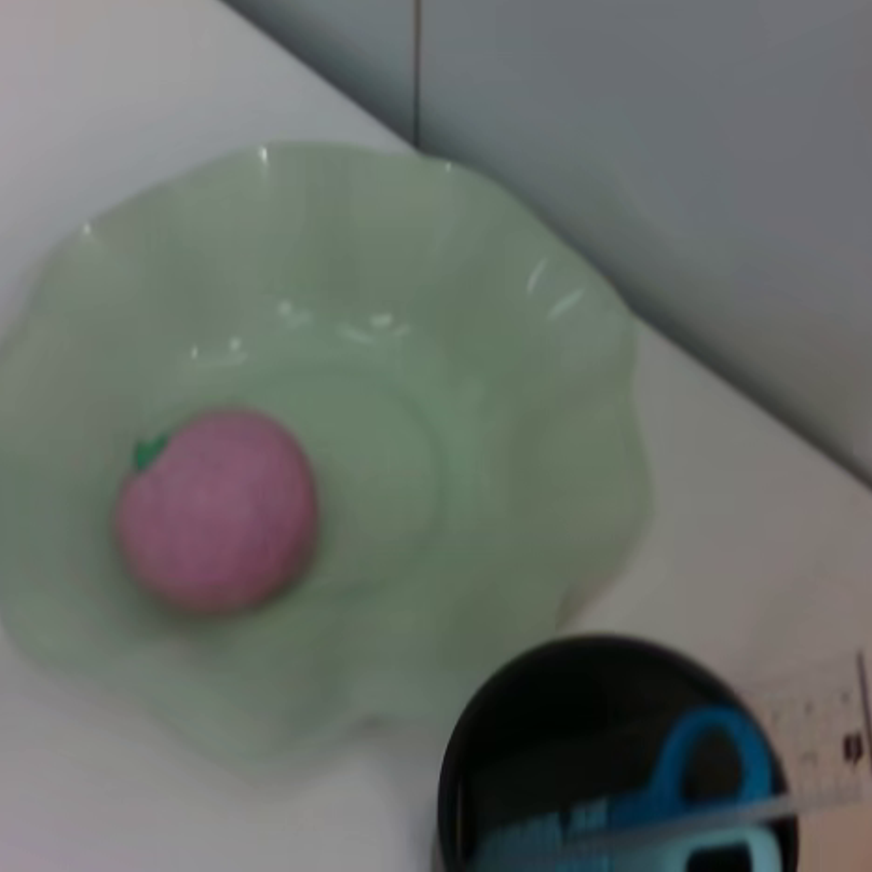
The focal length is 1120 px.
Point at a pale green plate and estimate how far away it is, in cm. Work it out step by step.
Location: (373, 299)
Endpoints: (252, 151), (367, 719)
Span in the image = sqrt((367 - 252)^2 + (719 - 151)^2) = 580 px
Physical span ≈ 20.0 cm
Distance from the camera = focal length * physical span / span in the image = 1120 * 20.0 / 580 = 38.6 cm
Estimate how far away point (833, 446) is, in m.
0.42
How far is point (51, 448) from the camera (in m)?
0.37
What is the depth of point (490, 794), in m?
0.28
